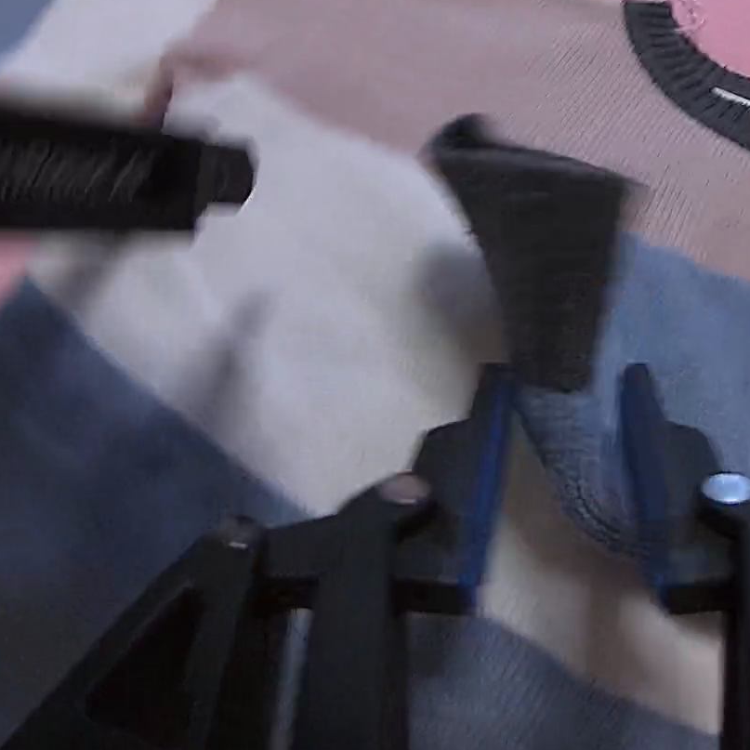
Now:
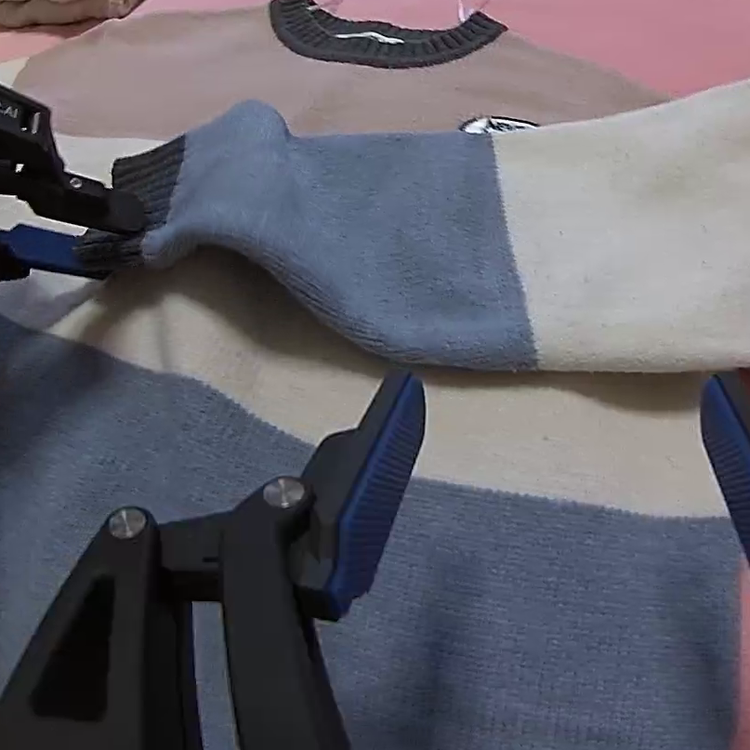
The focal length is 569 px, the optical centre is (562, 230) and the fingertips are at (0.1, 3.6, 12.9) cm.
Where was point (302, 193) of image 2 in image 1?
[734, 381]
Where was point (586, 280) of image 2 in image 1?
out of view
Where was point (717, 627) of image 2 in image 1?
out of view
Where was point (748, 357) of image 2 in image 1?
out of view
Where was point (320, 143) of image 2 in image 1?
[744, 298]
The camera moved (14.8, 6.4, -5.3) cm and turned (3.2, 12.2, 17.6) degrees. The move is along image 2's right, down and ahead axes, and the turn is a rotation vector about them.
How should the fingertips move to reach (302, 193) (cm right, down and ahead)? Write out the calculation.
In image 1: (734, 381)
Lens distortion: too large to triangulate
Depth by eye ~ 21.9 cm
Right of the camera ~ -10.8 cm
Down from the camera ~ -1.5 cm
Offset = (right, down, depth) - fingertips = (-10.8, -1.5, 21.9) - (0.1, 3.6, 12.9) = (-10.9, -5.1, 9.0) cm
Between the fingers? no
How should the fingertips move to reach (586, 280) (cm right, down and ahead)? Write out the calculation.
In image 1: out of view, so can't triangulate
Depth by eye ~ 21.6 cm
Right of the camera = (x - centre x) * depth / focal length = (586 - 562) * 21.6 / 569 = 0.9 cm
Down from the camera = (y - centre y) * depth / focal length = (280 - 230) * 21.6 / 569 = 1.9 cm
Offset = (right, down, depth) - fingertips = (0.9, 1.9, 21.6) - (0.1, 3.6, 12.9) = (0.8, -1.7, 8.7) cm
Between the fingers? no
